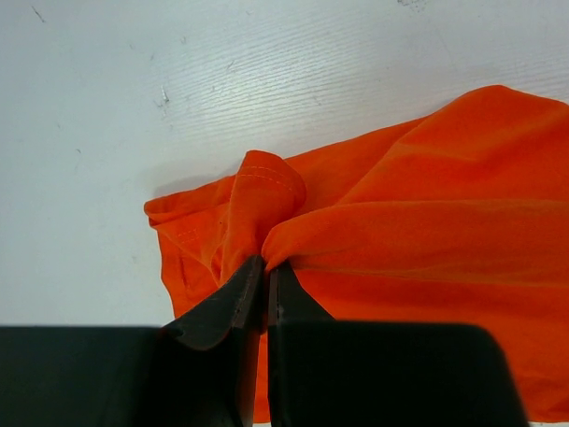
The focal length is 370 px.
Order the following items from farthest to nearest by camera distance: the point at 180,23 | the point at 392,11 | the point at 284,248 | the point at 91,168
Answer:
1. the point at 91,168
2. the point at 180,23
3. the point at 392,11
4. the point at 284,248

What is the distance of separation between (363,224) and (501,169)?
0.436ft

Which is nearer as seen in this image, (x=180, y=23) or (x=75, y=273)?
(x=180, y=23)

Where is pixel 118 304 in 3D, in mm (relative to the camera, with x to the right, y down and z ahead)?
(-157, 85, 337)

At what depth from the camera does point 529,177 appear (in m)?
0.22

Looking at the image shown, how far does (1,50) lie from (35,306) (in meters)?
0.24

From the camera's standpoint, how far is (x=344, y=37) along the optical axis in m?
0.27

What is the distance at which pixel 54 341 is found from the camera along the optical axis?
0.03 m

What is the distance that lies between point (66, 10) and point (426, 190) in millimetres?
317

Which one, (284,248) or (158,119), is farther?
(158,119)

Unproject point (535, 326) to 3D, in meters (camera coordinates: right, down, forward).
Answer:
(0.182, 0.082, 0.261)

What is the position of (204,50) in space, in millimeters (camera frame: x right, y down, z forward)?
(-63, -126, 285)

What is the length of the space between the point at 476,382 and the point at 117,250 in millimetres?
342

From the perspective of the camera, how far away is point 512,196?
8.66 inches

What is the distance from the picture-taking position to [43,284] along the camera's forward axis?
1.150 ft

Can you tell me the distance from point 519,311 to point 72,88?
1.303ft

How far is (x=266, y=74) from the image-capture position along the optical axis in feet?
0.92

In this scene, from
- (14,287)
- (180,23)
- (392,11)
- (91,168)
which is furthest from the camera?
(14,287)

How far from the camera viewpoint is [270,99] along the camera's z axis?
0.923 ft

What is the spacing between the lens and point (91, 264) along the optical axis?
0.34m

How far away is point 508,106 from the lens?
227mm

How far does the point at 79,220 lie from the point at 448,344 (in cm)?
36.0

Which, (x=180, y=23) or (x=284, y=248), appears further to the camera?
(x=180, y=23)
